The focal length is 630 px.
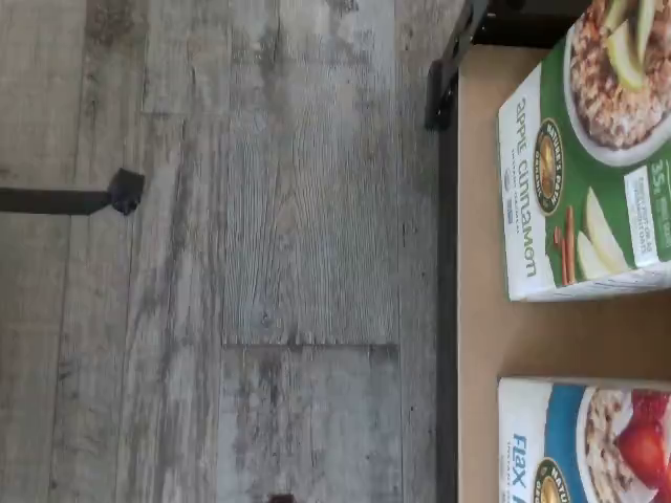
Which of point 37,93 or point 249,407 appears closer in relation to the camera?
point 249,407

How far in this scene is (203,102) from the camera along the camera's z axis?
1.676ft

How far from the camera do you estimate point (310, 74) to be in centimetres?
51.6

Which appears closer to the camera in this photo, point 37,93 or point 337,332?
point 337,332

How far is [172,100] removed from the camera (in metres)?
0.511

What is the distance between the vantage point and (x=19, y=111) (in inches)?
20.05

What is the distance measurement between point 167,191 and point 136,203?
0.025 m

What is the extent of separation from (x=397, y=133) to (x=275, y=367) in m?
0.208

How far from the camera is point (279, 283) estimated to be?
1.588 feet

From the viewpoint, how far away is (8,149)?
50.3 centimetres

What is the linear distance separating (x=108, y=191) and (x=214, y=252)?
96mm

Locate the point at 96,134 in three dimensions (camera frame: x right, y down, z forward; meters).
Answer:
(-0.197, -0.102, 0.506)

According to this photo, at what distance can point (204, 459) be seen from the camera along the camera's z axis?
459 millimetres

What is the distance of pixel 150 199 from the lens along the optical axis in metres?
0.495

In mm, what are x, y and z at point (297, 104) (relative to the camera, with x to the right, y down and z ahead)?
(-38, -128, 511)

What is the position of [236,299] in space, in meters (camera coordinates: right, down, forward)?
(-0.082, 0.028, 0.482)

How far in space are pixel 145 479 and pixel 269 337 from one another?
0.133 metres

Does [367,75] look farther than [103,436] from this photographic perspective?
Yes

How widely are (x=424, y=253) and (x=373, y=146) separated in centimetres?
9.5

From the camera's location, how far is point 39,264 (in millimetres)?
485

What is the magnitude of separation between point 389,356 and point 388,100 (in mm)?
206
